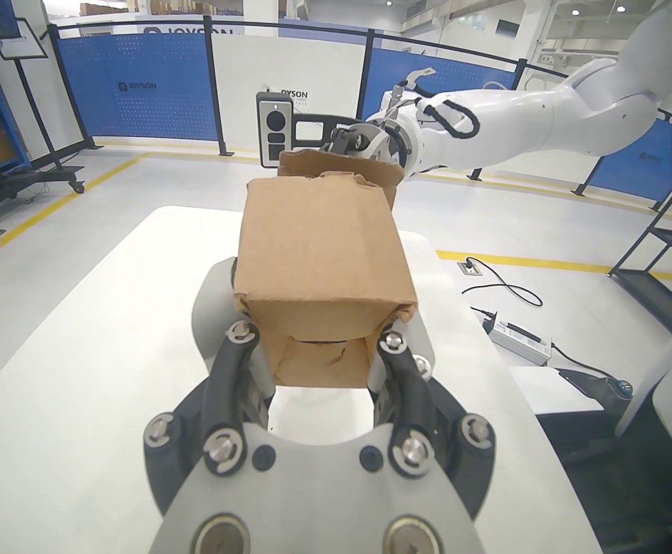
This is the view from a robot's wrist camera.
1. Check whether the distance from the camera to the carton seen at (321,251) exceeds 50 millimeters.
yes
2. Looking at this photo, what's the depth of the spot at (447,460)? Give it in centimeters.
It's about 6.7 centimeters away.
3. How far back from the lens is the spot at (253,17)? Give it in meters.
Approximately 2.679 meters.
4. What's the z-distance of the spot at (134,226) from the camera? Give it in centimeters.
Looks like 157.1 centimeters.
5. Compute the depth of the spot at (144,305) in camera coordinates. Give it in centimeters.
I'd say 33.0 centimeters.
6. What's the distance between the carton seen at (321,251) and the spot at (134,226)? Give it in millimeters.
Around 1927 millimeters.
